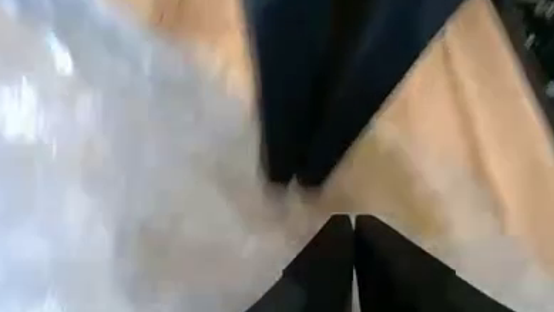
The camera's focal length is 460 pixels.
Using depth, how far is the point at (361,225) from the point at (331,49)? Reply in plain English.

Looks like 3.8 centimeters.

Depth of the point at (353,188) from the viewer? Reply in plain English.

Roughly 27.8 centimeters from the viewpoint.

How distant is the point at (353,188) from the point at (214,288)? Reply in plain English.

Somewhere around 10.5 centimeters.

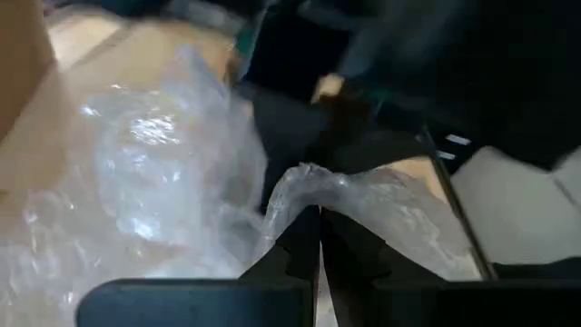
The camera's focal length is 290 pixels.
Using depth, how far is the point at (263,113) from the point at (518,222)? Reply in plain English.

Looks like 190.2 centimeters.

Depth of the point at (64,14) from the viewer? Reply in plain English.

Roughly 37.0 centimeters from the viewpoint.

How distant is the point at (495,247) from the point at (120,184)? Reply in plain English.

Somewhere around 160.3 centimeters.

